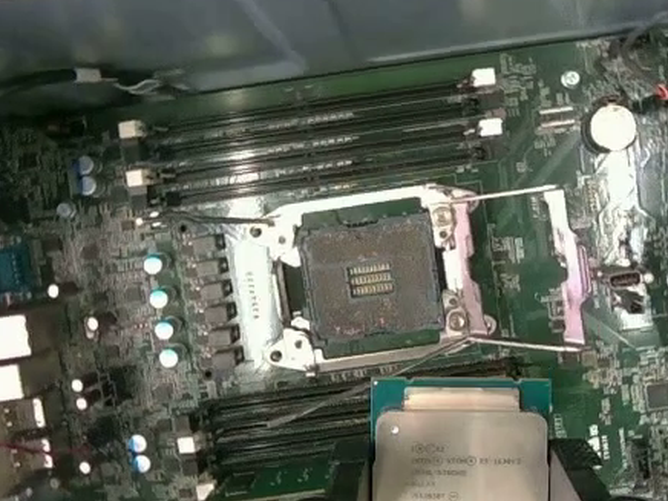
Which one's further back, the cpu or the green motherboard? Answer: green motherboard
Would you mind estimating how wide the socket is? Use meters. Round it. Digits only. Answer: 0.06
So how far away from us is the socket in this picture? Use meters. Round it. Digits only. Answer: 0.27
